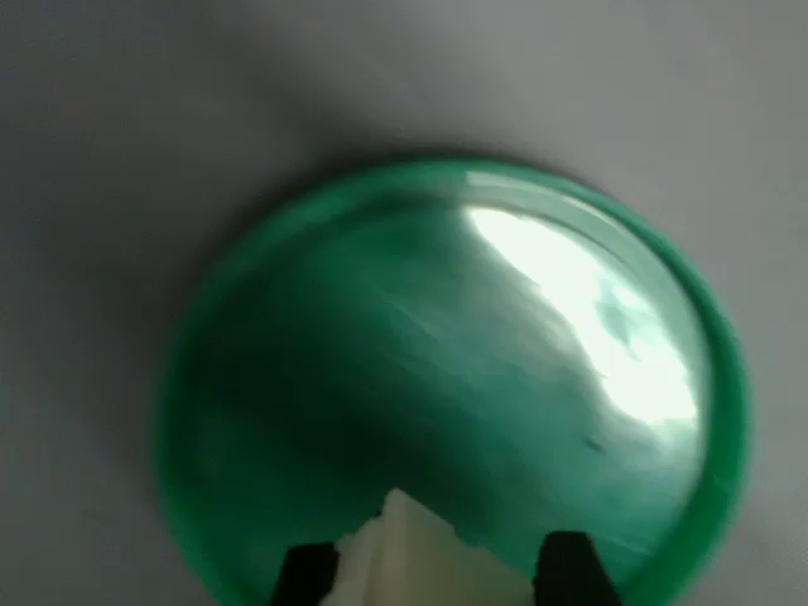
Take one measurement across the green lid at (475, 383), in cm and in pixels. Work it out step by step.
Real size ≈ 9.2 cm
Edge pixels: (166, 383), (744, 383)
Size in the image = 744 − 166 = 578 px
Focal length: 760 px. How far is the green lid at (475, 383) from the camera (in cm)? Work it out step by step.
Distance from the camera = focal length × real size / size in the image = 760 × 9.2 / 578 = 12.1 cm
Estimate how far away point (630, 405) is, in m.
0.125
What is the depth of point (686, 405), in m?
0.126
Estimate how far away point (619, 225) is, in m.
0.115
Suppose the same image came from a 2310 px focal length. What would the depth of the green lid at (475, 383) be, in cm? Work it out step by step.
Distance from the camera = focal length × real size / size in the image = 2310 × 9.2 / 578 = 36.8 cm
